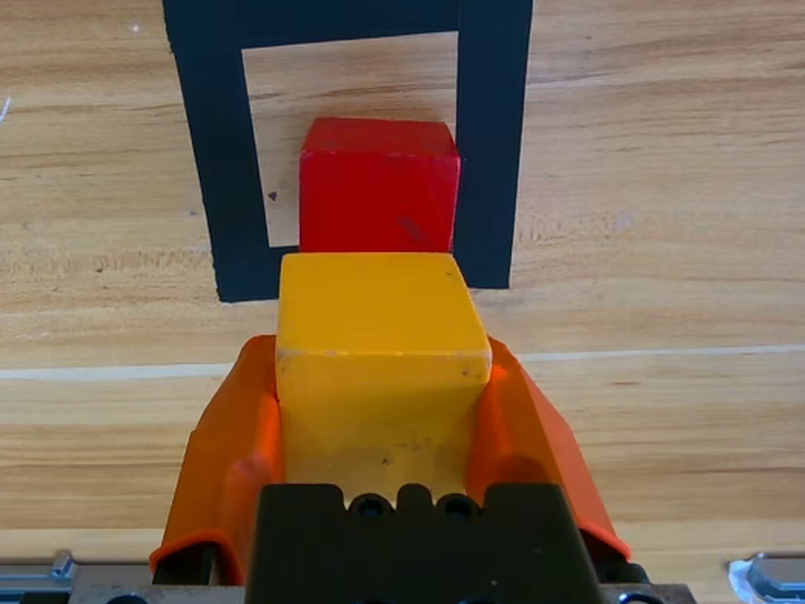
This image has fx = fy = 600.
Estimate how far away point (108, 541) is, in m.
0.29
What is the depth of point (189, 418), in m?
0.24
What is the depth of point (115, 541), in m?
0.29
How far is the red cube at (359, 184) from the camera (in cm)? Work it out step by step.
Actual size ≈ 4.0 cm
Endpoints: (300, 184), (460, 184)
Apparent size = 460 − 300 = 160 px
Depth = focal length × actual size ÷ apparent size = 600 × 4.0 ÷ 160 = 15.0 cm
